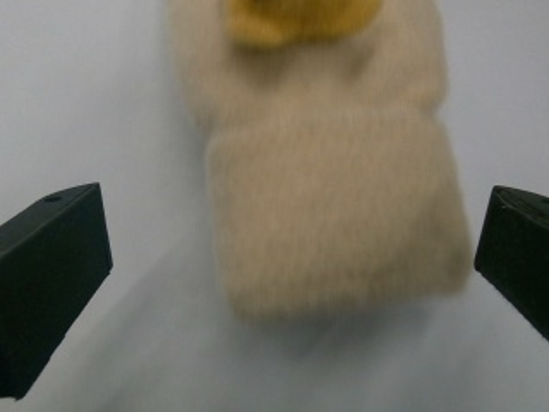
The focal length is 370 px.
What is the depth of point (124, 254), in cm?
12.9
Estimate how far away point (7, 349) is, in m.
0.06
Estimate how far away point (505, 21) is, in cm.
18.0
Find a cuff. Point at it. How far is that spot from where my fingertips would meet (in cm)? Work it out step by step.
Where the fingertips would meet: pixel (302, 212), depth ≈ 11.2 cm
Cuff: pixel (335, 210), depth ≈ 9.3 cm
Forward = object depth − fingertip depth = 9.3 − 11.2 = -1.9 cm
Right of the fingertips ≈ 0.7 cm
Down from the fingertips ≈ -0.1 cm
Straight-line distance = √(forward² + right² + down²) = √((-1.9)² + 0.7² + (-0.1)²) = 2.0 cm
